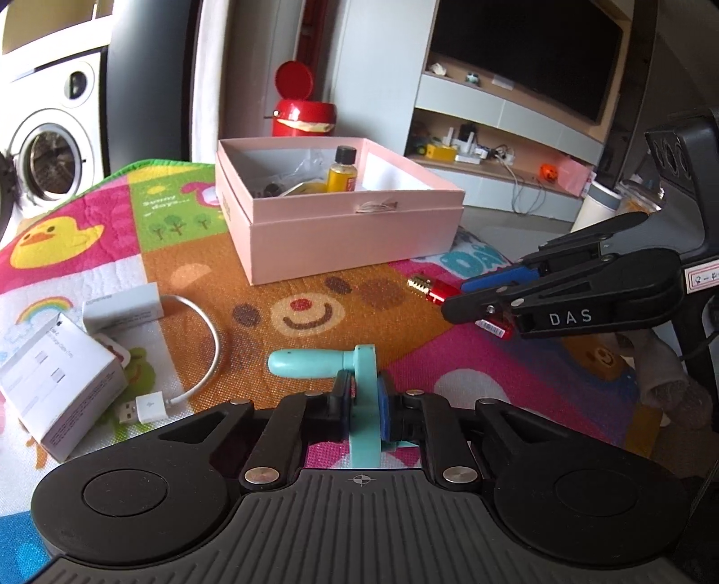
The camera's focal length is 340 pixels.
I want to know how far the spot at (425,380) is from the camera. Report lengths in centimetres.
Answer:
About 19.5 centimetres.
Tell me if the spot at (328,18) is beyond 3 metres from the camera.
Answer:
No
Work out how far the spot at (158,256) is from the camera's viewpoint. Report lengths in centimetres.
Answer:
24.8 centimetres or so.
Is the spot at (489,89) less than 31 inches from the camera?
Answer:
No
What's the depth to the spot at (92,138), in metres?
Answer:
0.830 metres from the camera.
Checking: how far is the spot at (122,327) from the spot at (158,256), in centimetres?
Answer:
Straight line: 9.1 centimetres.
